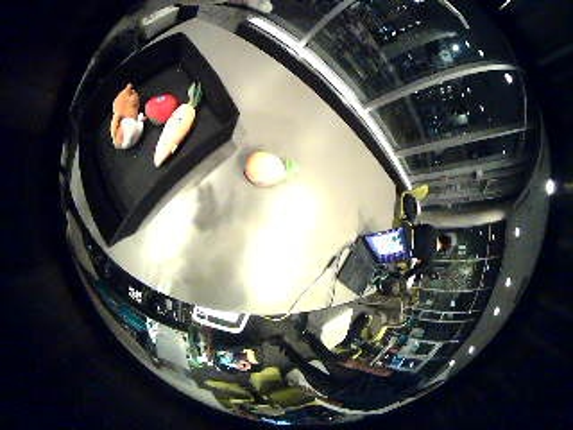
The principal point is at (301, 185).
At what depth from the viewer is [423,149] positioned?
1.901m

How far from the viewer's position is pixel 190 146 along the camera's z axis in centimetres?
27.7

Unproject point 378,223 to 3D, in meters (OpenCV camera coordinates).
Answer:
(0.508, 0.292, 0.813)

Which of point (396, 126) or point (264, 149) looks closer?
point (264, 149)

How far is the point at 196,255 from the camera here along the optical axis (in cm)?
25.7

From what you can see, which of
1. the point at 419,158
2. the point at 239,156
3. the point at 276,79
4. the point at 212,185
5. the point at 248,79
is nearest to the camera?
the point at 212,185

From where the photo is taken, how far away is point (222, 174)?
0.333 m

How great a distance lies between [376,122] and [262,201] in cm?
231.0

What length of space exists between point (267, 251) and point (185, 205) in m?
0.270

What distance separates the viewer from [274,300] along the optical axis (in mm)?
354

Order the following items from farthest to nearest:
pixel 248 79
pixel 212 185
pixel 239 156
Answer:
pixel 248 79, pixel 239 156, pixel 212 185

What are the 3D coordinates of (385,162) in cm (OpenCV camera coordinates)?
(175.4, -38.0, 258.3)

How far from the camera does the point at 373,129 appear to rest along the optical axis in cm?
178.9

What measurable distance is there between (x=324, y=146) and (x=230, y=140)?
384 mm

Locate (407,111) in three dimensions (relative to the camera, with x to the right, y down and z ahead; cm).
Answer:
(189.9, -124.5, 189.2)

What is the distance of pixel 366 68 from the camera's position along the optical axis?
1.510 metres

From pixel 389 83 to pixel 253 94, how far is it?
6.744 feet

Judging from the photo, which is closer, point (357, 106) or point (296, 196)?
point (296, 196)

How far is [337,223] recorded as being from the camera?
1.877 feet

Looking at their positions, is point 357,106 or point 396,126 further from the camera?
point 396,126

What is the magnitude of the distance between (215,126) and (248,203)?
23.9 cm

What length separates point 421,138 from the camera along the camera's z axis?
201.9 cm

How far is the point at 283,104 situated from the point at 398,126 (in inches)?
106.30
